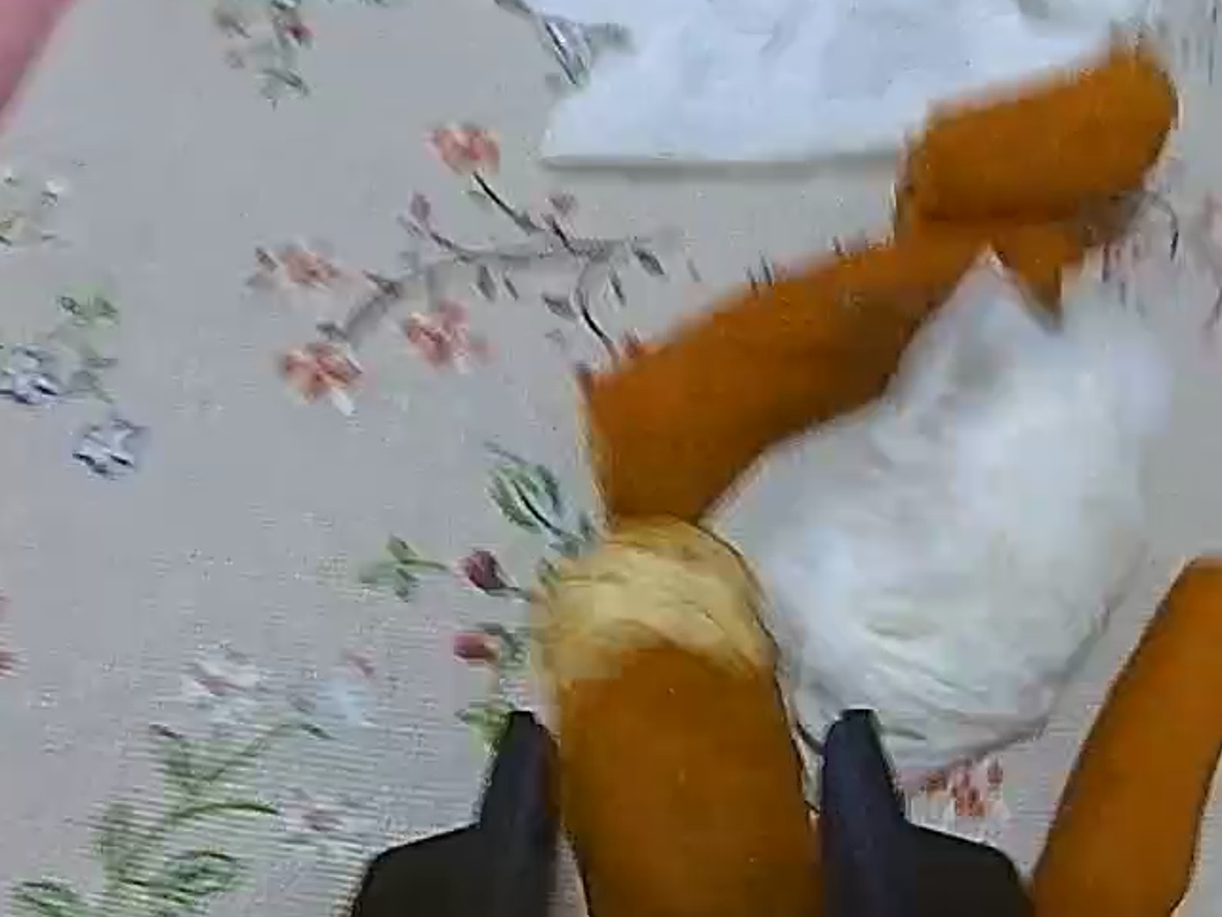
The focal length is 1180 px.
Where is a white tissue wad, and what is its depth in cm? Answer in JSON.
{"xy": [971, 513], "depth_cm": 13.6}
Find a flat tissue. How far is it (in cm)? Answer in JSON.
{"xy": [818, 18], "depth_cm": 18.1}
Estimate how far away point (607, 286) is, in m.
0.163
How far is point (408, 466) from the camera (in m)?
0.148
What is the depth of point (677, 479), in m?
0.141
